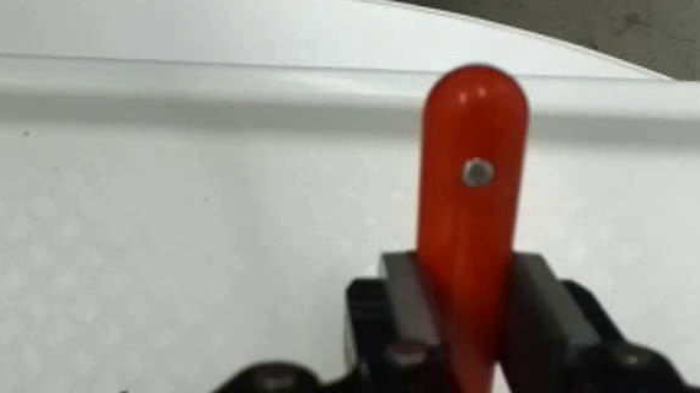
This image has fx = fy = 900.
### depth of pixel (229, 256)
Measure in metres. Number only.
0.297

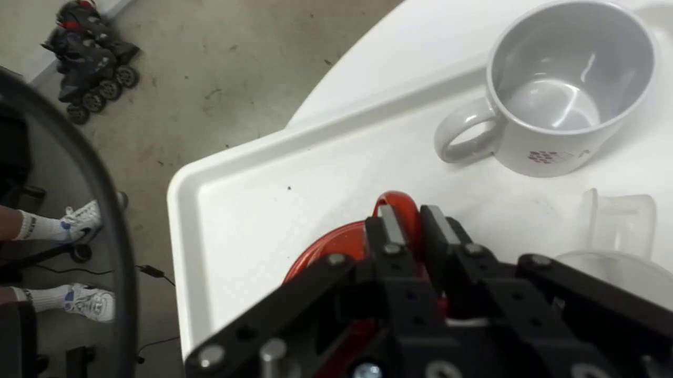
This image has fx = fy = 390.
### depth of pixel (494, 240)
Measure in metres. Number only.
0.296

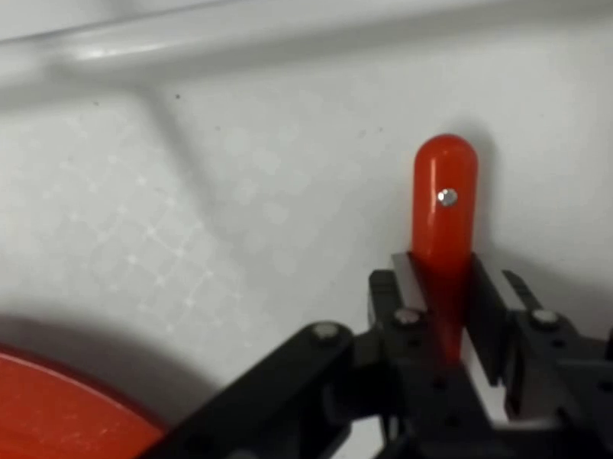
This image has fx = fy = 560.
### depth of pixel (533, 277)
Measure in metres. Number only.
0.176

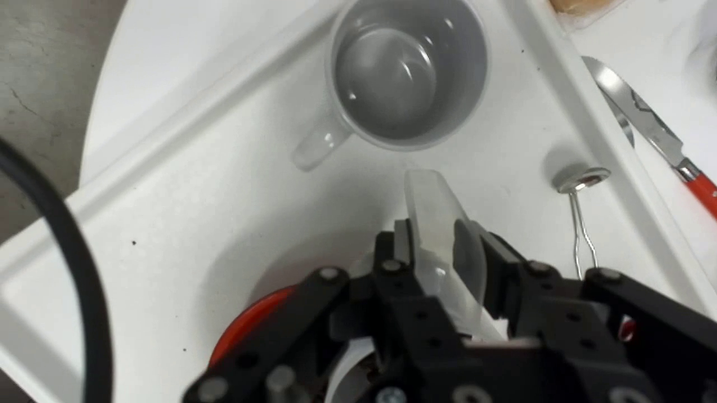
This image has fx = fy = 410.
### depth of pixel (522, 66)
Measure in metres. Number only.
0.299

